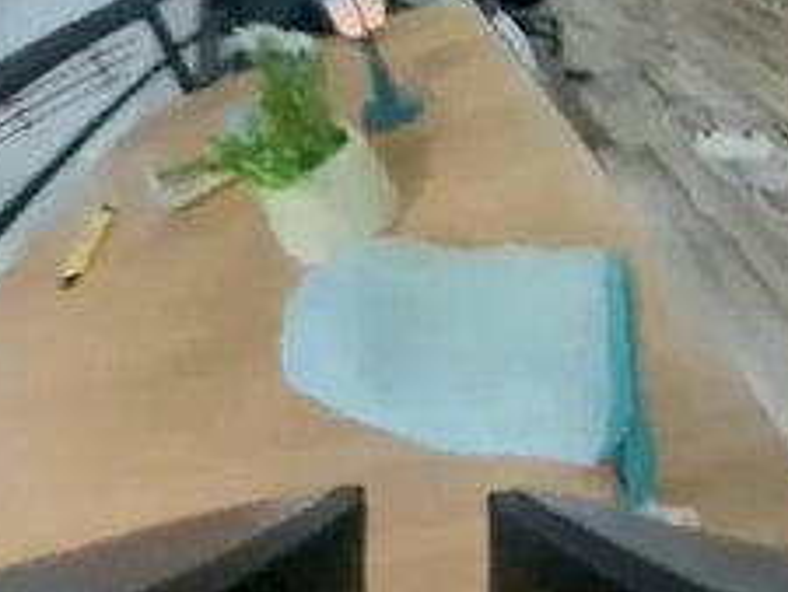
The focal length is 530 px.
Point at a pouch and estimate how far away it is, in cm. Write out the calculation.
Pixel: (467, 352)
Opposite edges: (280, 357), (640, 380)
Apparent size = sqrt((640 - 280)^2 + (380 - 357)^2) = 361 px
Physical size: about 17.8 cm
Depth = focal length * physical size / apparent size = 530 * 17.8 / 361 = 26.1 cm
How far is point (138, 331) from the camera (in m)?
0.441
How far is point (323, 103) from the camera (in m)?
0.412
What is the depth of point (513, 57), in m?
0.664
